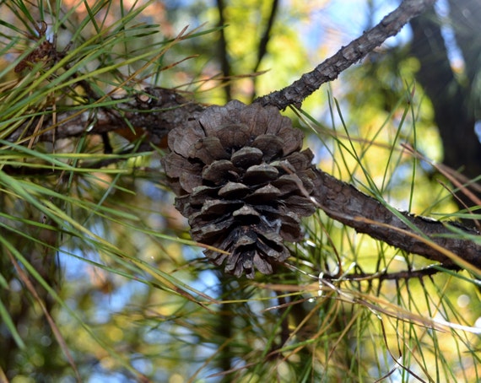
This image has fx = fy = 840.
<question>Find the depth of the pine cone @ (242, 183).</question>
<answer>about 304 mm</answer>
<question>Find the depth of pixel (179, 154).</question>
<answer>about 312 mm</answer>
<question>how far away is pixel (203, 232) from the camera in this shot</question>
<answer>about 300 mm</answer>
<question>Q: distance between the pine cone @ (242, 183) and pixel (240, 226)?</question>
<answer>about 17 mm</answer>
